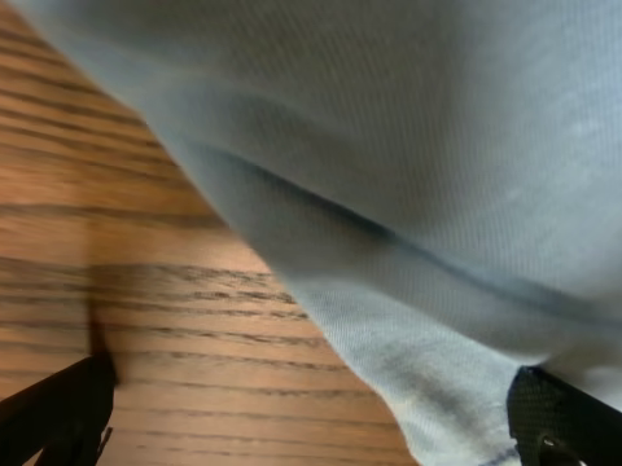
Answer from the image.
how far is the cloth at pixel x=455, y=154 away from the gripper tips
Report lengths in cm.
5.9 cm.
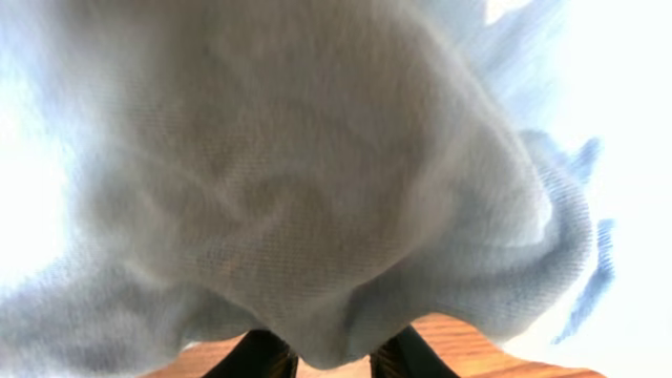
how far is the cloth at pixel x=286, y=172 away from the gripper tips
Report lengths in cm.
4.2 cm.
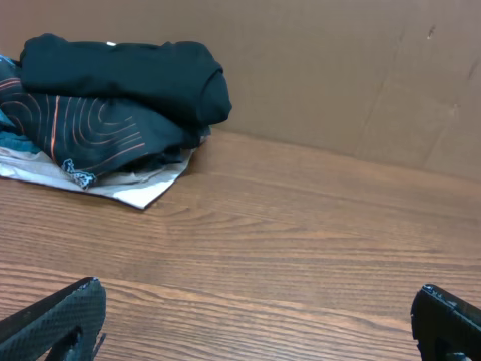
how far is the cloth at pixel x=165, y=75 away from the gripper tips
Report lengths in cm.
34.9 cm.
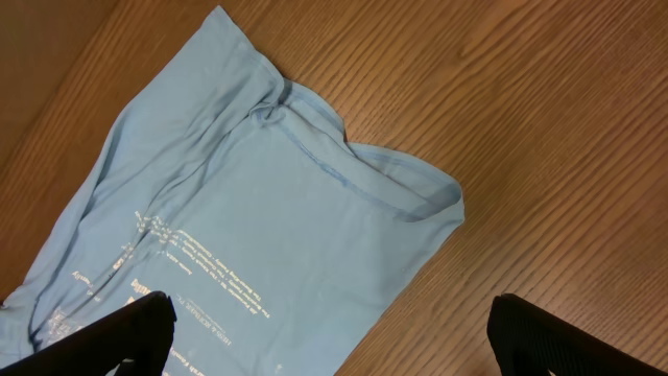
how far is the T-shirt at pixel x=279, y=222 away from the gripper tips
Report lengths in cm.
31.1 cm.
